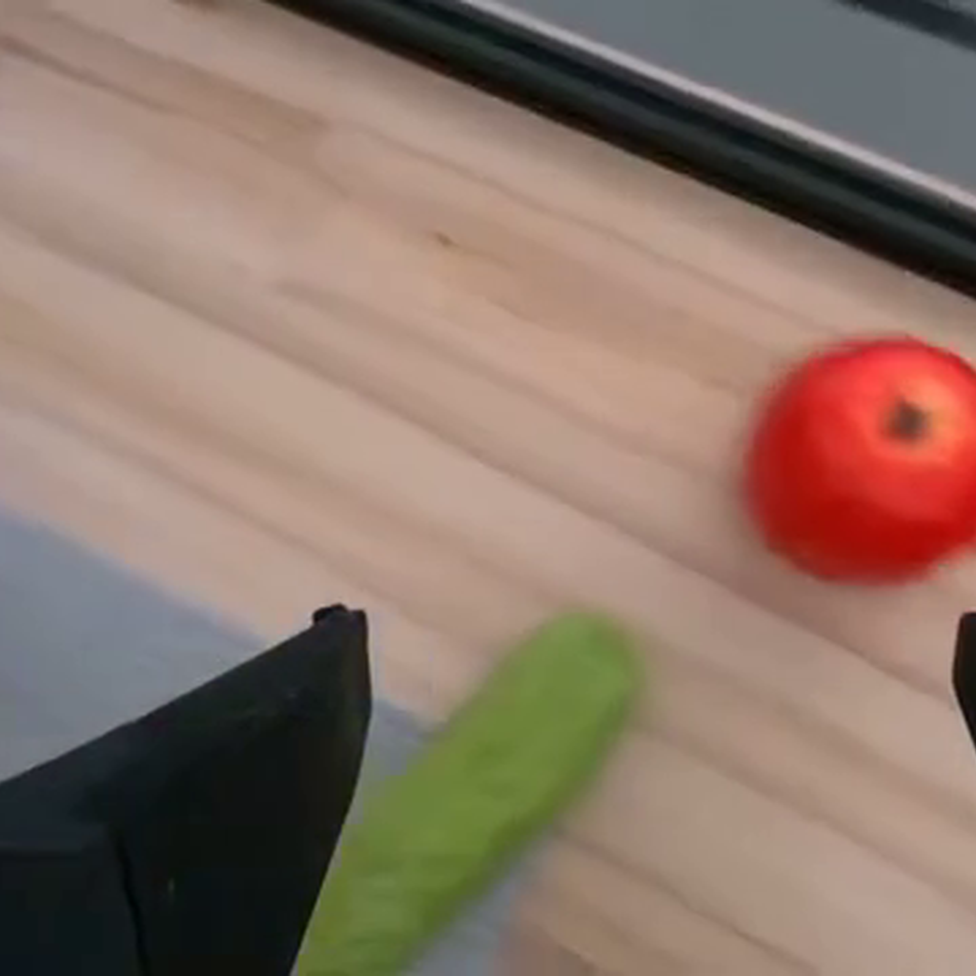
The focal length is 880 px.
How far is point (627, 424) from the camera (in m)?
0.296
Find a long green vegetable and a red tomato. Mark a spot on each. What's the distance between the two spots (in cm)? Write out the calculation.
Long green vegetable: pixel (478, 787), depth ≈ 22.5 cm
Red tomato: pixel (879, 454), depth ≈ 22.7 cm
Difference across the image ≈ 13.5 cm
Depth difference = 22.7 − 22.5 = 0.2 cm
Total distance = √(difference across the image² + depth difference²) = √(13.5² + 0.2²) = 13.5 cm
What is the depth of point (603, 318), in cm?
31.1
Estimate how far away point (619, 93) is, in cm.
33.1
